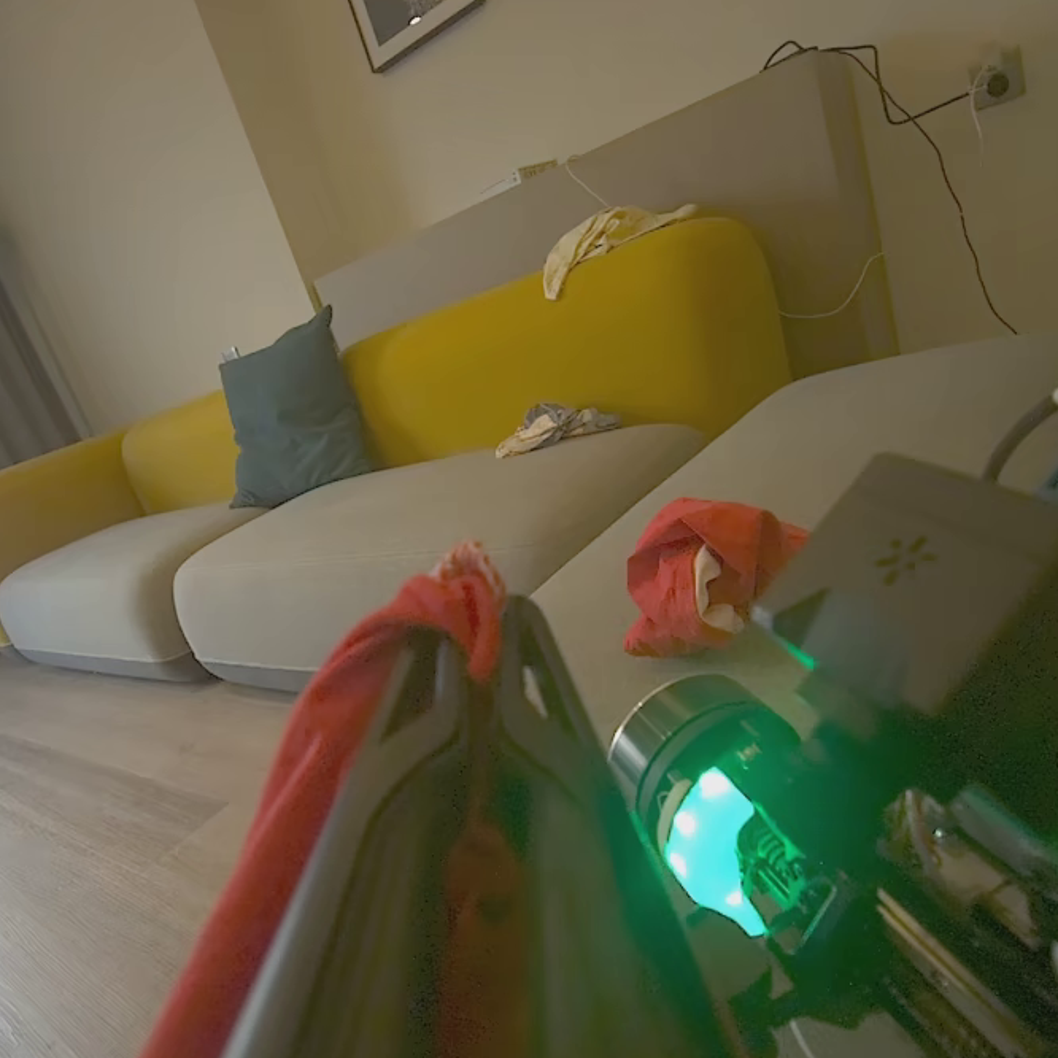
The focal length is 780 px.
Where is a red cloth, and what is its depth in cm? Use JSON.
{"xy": [717, 526], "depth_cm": 54.5}
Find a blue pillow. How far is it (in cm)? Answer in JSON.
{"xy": [299, 434], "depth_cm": 191.2}
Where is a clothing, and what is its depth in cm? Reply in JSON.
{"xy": [617, 224], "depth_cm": 151.3}
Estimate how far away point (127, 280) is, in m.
2.874
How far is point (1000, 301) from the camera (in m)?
1.531
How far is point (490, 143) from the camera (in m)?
2.101
